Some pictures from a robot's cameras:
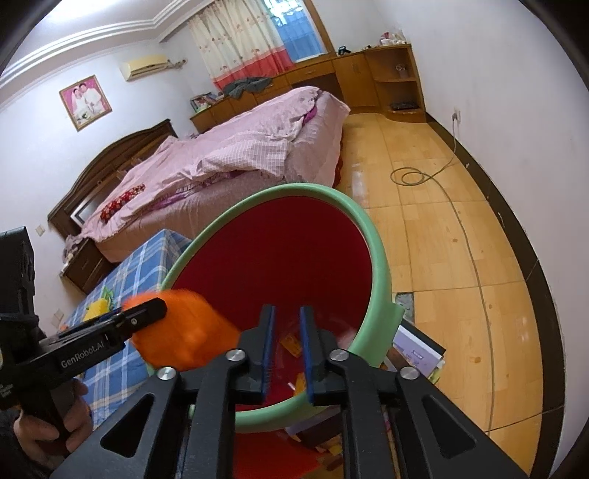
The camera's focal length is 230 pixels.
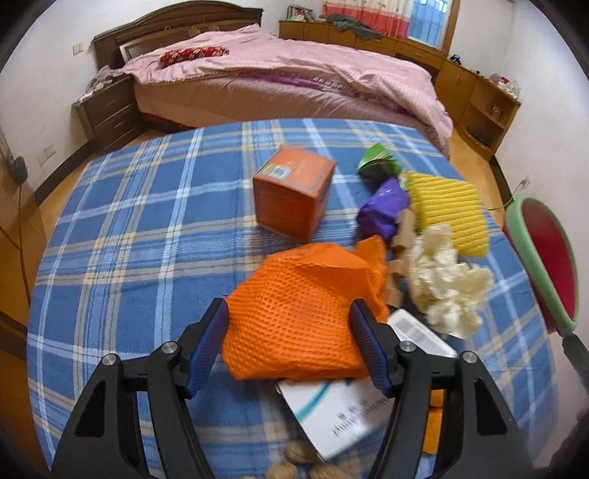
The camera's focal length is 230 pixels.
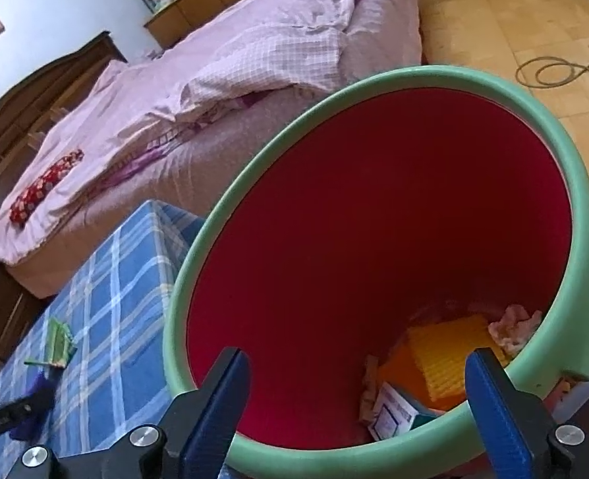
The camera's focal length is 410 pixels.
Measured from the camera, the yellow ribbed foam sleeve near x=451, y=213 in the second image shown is 6.0 inches away.
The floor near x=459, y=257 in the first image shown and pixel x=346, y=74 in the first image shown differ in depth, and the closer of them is the floor near x=459, y=257 in the first image shown.
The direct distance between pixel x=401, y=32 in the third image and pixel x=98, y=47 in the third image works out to 101.0 inches.
